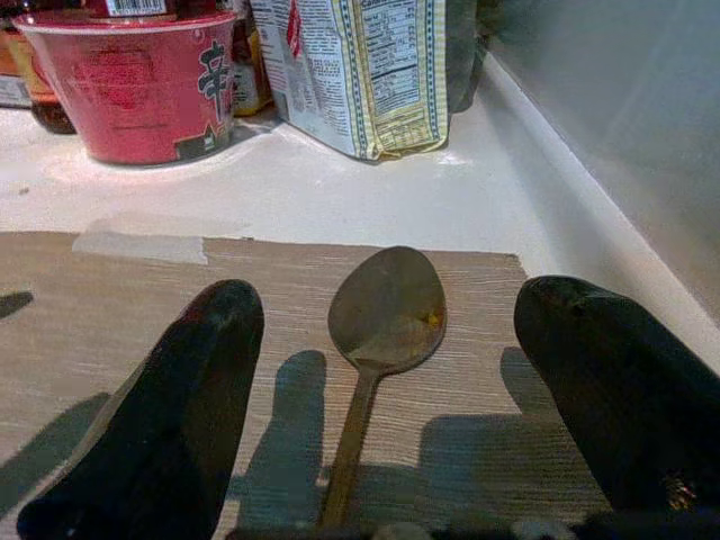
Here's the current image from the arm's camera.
How far does the spoon at (384, 308) lie from the point of view of this shot? Tell me briefly.

16.8 cm.

What's the straight distance from the point at (576, 308) over to the spoon at (384, 308)? Tell me briefly.

9.1 cm

So how far away from us is the point at (111, 306) in this picture? Tell me briefly.

Roughly 17.9 cm.

Give me the range from the camera to the point at (380, 408). Tell me briefly.

Estimated at 13.7 cm.

Find the distance between the point at (593, 465) and the camera. Tell me briefly.

Maybe 8.0 cm.

Is the point at (485, 413) less than 7 cm out from the lens?

no

How far does the point at (593, 465) sit from the point at (380, 408)? Tell me briefly.

Approximately 6.7 cm.

From the camera's point of view, is the point at (576, 308) more than 5.5 cm away?

yes

